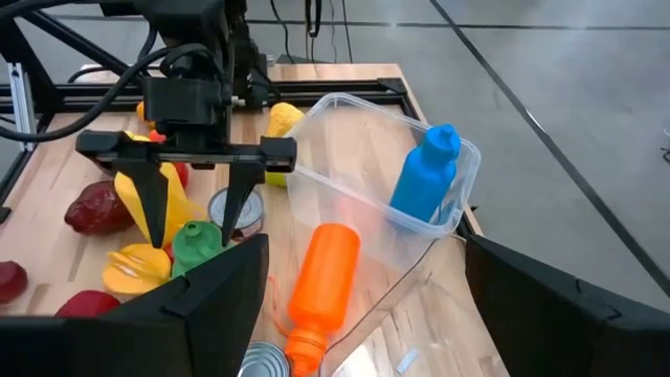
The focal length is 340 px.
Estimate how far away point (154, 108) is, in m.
0.245
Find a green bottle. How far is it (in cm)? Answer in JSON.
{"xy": [196, 244], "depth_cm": 31.6}
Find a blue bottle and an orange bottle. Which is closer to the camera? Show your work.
Blue bottle: pixel (429, 168), depth ≈ 46.9 cm
Orange bottle: pixel (319, 298), depth ≈ 40.6 cm
Compare the depths: 40.6 < 46.9
Answer: orange bottle
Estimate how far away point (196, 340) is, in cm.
6.3
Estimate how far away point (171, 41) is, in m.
0.269
